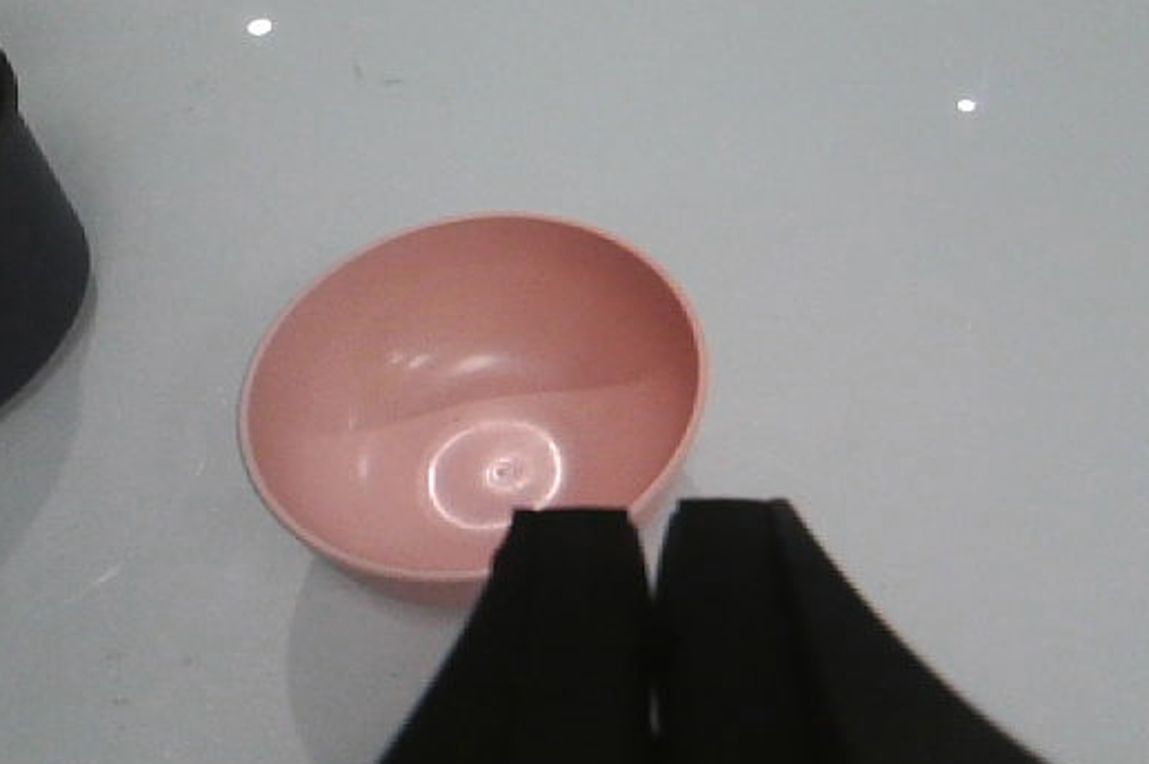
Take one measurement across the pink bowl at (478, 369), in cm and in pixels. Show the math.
True span ≈ 13.1 cm
Edges: (253, 476), (692, 311)
Apparent span = √((692 - 253)² + (476 - 311)²) = 469 px
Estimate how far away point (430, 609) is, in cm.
33.3
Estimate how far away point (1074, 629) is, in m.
0.322
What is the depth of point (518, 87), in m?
0.515
